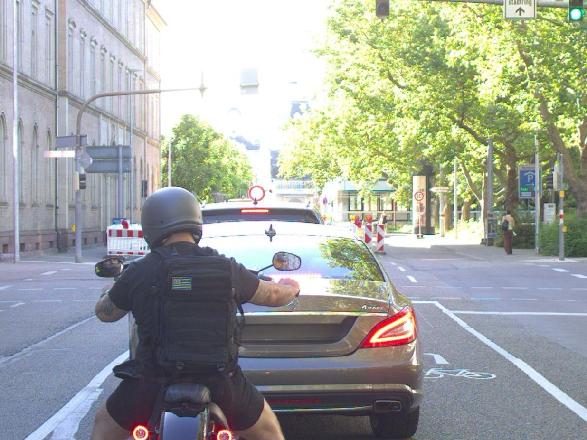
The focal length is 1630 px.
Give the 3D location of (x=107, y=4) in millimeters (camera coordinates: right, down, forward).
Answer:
(-7748, -8925, 68050)

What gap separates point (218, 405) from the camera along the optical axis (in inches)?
261

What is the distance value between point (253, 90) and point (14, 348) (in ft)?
112

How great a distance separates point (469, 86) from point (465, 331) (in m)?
49.8

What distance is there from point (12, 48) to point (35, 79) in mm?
4309

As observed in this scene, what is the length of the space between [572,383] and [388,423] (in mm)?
4096

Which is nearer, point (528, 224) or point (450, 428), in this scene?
point (450, 428)

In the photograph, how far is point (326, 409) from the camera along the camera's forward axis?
9659mm

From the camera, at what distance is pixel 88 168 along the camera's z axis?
209 ft

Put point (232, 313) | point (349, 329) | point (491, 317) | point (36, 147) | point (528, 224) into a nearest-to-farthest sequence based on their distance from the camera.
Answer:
point (232, 313) < point (349, 329) < point (491, 317) < point (36, 147) < point (528, 224)

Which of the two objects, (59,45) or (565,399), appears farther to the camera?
(59,45)

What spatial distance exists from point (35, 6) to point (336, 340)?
45788mm

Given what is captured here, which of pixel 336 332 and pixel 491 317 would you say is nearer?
pixel 336 332

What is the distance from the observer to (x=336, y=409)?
9.61 meters

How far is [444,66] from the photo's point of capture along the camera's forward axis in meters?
70.7

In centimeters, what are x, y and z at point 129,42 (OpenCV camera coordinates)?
(-765, -828, 7629)

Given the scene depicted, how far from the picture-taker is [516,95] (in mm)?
56182

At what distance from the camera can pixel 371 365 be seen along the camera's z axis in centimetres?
967

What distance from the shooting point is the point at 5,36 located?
159ft

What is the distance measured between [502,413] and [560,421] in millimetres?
605

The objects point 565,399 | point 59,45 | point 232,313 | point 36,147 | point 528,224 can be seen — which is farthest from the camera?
point 528,224

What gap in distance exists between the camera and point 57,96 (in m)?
57.7

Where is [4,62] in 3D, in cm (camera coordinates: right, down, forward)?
(-856, -465, 4839)
